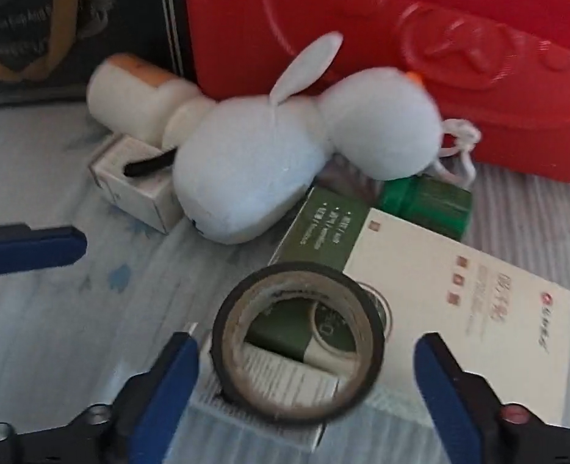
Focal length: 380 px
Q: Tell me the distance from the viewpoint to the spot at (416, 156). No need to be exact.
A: 0.15 m
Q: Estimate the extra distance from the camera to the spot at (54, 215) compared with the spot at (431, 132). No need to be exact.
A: 0.06 m
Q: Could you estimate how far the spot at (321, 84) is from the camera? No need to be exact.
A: 0.18 m
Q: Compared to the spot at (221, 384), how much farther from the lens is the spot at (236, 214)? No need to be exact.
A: 0.06 m
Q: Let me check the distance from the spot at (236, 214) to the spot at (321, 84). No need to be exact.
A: 0.08 m
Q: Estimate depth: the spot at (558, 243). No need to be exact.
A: 0.19 m
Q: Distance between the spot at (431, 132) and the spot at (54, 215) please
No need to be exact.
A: 0.22 m
